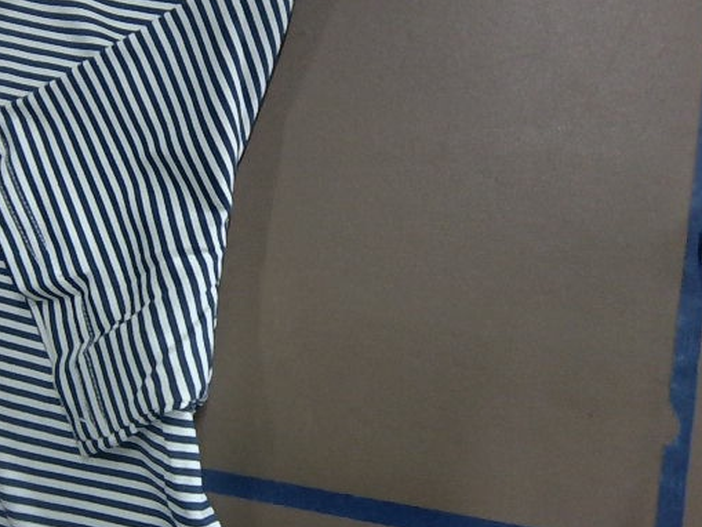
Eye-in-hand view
* **depth to point [614, 66]:** 280 millimetres
* **depth at point [139, 356]:** 256 millimetres
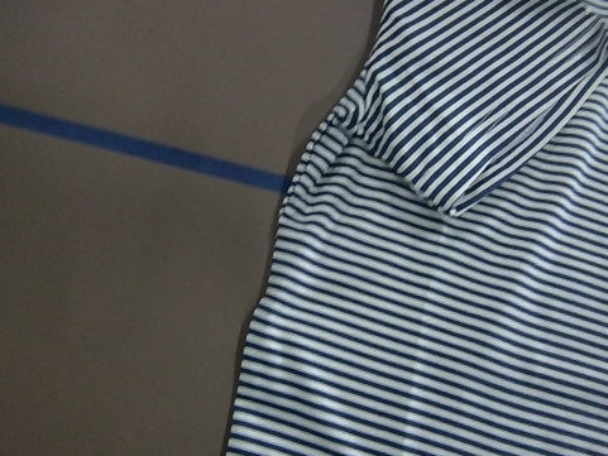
* **depth to point [127, 339]:** 277 millimetres
* **depth at point [594, 133]:** 333 millimetres
